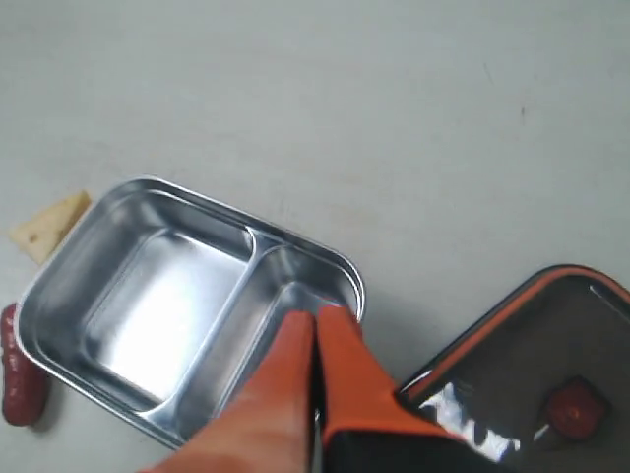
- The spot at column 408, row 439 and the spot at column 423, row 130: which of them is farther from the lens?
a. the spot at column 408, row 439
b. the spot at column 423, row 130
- b. the spot at column 423, row 130
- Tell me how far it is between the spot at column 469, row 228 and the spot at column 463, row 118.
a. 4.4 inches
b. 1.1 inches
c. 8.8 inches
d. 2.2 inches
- a. 4.4 inches
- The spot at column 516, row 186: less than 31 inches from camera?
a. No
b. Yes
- b. Yes
